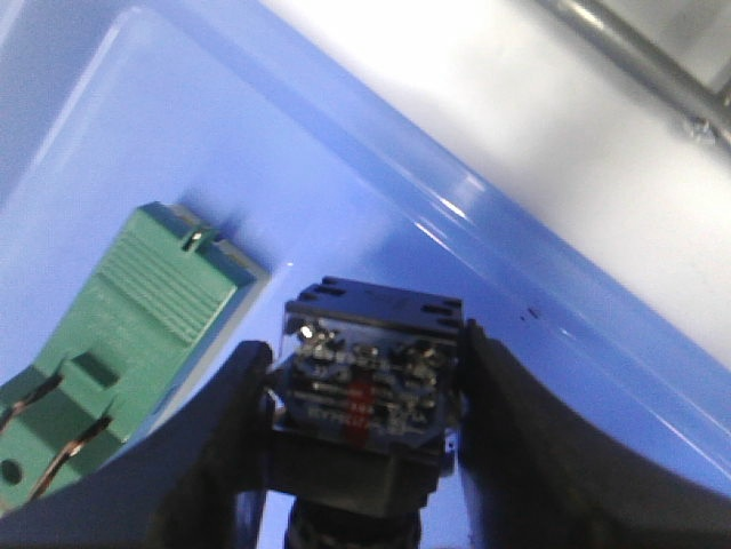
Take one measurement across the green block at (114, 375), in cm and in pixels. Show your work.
True size ≈ 4.1 cm
Edge pixels: (56, 328), (159, 411)
Size in the image = √((159 − 56)² + (411 − 328)²) = 132 px
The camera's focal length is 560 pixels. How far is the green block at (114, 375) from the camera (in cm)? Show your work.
Depth = focal length × true size ÷ size in the image = 560 × 4.1 ÷ 132 = 17.4 cm
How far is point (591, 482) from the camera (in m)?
0.063
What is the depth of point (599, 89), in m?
0.169
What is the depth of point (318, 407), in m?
0.100
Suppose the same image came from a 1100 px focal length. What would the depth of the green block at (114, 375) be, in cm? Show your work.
Depth = focal length × true size ÷ size in the image = 1100 × 4.1 ÷ 132 = 34.2 cm
